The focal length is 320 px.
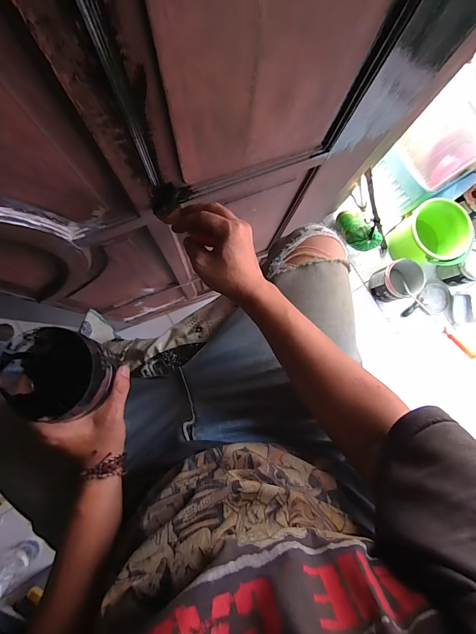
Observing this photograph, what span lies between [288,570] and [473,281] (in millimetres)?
1717

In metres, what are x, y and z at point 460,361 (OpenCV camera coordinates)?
(1.126, 0.223, 1.621)

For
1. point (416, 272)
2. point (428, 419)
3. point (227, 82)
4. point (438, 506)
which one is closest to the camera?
point (438, 506)

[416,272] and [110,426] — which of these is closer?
[110,426]

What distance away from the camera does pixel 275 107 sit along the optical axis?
0.36m

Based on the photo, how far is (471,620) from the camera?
14.7 cm

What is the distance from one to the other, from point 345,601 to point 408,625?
3.2 centimetres

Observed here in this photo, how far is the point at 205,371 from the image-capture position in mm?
429

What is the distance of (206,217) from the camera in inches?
13.98

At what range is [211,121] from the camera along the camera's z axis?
0.34 meters

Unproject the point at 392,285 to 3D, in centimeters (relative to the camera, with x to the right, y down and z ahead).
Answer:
(71.6, -14.4, 147.8)

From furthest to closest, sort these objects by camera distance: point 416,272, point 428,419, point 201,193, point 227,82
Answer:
1. point 416,272
2. point 201,193
3. point 227,82
4. point 428,419

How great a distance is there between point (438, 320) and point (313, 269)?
143.6 cm

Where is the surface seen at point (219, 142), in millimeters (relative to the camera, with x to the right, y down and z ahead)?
(-22, -208, 380)

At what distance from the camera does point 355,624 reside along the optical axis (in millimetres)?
174

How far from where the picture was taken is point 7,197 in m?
0.34

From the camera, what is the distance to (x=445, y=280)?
5.117 ft

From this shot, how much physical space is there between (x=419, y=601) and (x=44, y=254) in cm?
57.8

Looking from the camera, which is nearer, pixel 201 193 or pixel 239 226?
pixel 239 226

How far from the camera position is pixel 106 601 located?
24.9 centimetres

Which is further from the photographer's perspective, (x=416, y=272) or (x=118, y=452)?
(x=416, y=272)

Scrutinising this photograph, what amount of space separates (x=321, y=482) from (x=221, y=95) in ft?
1.27

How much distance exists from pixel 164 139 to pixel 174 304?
3.208 feet
